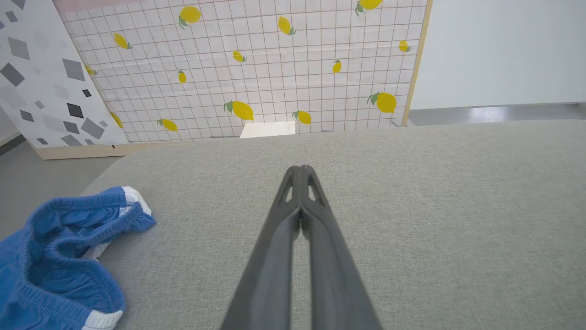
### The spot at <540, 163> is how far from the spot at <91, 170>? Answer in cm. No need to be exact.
About 152 centimeters apart.

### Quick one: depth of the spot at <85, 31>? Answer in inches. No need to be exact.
About 30 inches.

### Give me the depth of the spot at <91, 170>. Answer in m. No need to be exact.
Its depth is about 1.05 meters.

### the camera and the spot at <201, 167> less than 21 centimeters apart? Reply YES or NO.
NO

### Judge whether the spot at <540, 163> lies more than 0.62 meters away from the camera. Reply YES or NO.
NO

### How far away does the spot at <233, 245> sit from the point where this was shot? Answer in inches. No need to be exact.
It's 10 inches away.

